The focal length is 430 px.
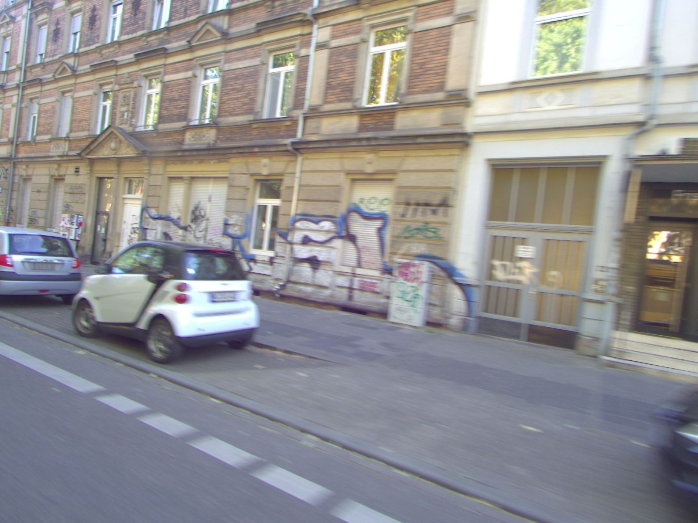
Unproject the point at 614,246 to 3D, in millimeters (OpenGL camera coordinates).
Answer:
(5029, 260, -8271)

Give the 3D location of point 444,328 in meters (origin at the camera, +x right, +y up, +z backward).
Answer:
(2.15, -1.46, -9.76)

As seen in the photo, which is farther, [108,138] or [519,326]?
[108,138]

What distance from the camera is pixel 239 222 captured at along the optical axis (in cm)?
1346

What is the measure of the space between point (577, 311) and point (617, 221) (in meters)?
1.83

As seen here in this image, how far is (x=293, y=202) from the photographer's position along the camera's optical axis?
40.7 feet

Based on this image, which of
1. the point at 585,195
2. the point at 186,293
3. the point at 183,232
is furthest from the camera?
the point at 183,232

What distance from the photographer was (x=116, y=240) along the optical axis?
17.0 metres

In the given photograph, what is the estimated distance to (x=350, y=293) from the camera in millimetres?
11198

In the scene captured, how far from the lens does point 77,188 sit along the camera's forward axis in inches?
730

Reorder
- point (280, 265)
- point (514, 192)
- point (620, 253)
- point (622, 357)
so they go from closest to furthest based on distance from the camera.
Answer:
1. point (622, 357)
2. point (620, 253)
3. point (514, 192)
4. point (280, 265)

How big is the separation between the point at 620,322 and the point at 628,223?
5.96ft

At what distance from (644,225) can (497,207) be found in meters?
2.76

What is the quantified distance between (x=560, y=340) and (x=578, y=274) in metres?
1.34

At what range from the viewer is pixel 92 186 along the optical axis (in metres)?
18.1

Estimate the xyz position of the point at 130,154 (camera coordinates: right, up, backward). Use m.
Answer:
(-8.36, 3.95, -16.43)

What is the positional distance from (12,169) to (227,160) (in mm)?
15188

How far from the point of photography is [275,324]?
8779 mm

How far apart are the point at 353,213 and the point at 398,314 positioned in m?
3.11

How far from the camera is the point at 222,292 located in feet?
19.6

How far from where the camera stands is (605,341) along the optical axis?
8073 millimetres

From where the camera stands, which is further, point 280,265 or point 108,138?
point 108,138
